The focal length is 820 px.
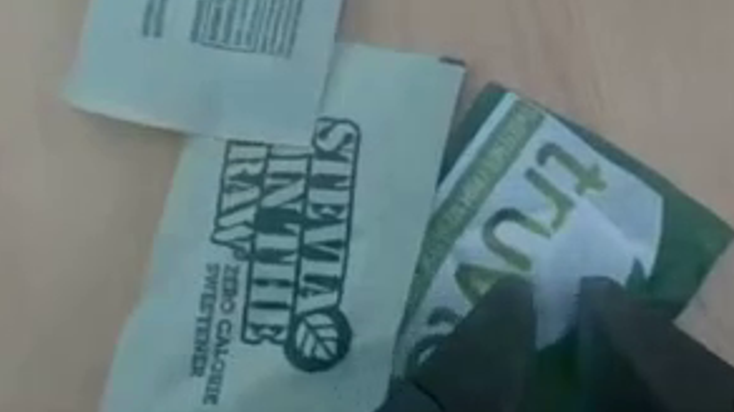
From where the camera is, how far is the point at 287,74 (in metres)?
0.110

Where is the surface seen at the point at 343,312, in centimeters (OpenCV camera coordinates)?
(-0.3, 1.3, 10.2)

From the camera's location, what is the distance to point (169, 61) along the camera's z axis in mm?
112

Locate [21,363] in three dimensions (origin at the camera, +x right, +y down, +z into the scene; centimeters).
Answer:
(-4.3, 2.0, 10.8)

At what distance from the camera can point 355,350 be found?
10.1cm

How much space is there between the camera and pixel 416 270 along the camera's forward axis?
3.96 inches

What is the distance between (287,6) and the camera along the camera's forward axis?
11.1cm

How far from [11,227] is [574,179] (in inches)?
2.84

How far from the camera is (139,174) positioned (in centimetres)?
11.0

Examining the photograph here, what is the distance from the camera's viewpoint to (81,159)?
0.112m

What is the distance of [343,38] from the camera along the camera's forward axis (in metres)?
0.110

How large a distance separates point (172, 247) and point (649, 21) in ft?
0.225

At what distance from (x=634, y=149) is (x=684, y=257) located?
0.015m

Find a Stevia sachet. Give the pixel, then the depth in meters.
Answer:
(262, 292), 0.104 meters

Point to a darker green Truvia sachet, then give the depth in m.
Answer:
(639, 214), 0.100 m
